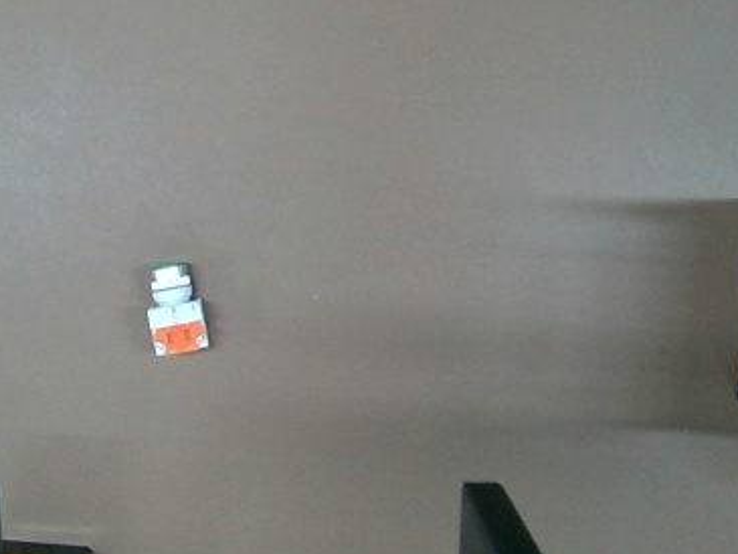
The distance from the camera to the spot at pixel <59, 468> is 558 millimetres.
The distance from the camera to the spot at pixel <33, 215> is 544 millimetres.
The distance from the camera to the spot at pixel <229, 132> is 563 millimetres.
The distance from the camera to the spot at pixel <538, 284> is 607 millimetres.
